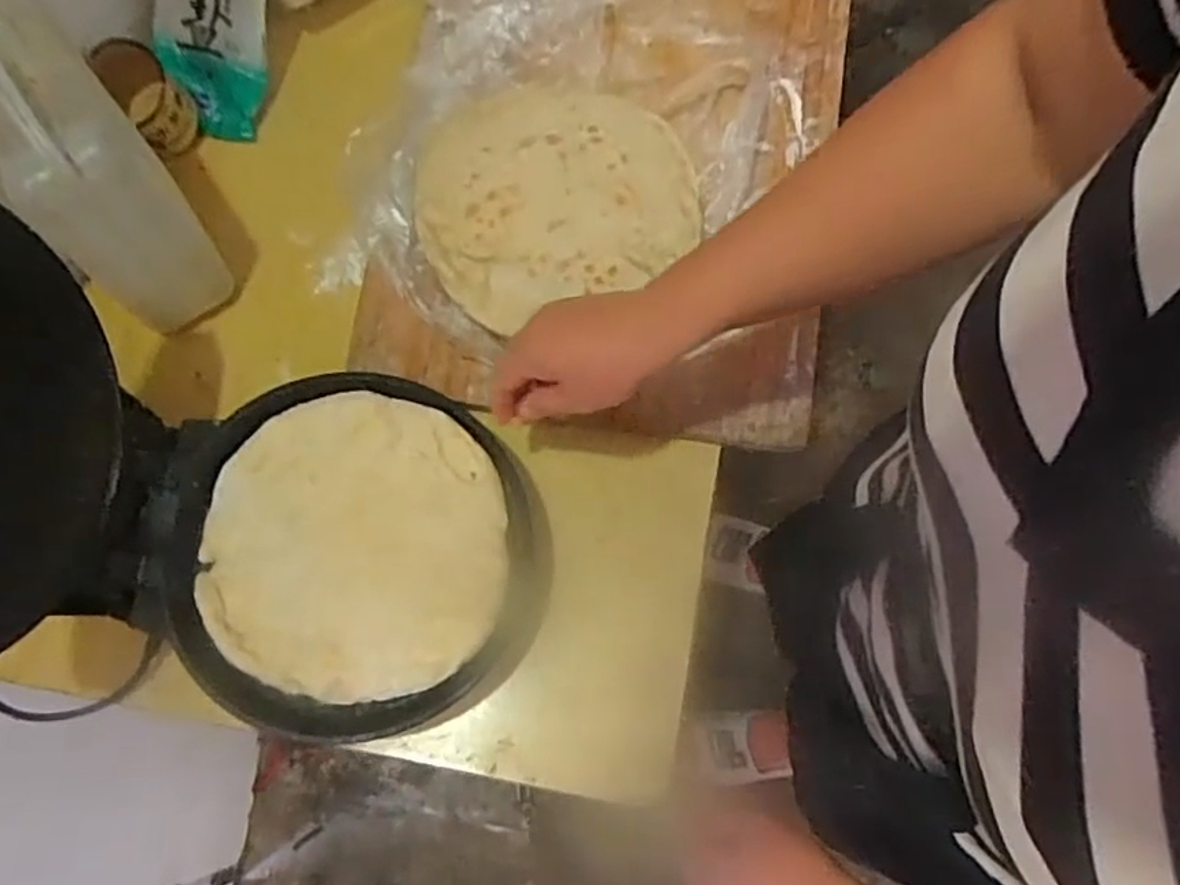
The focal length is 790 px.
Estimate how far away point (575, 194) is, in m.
0.638
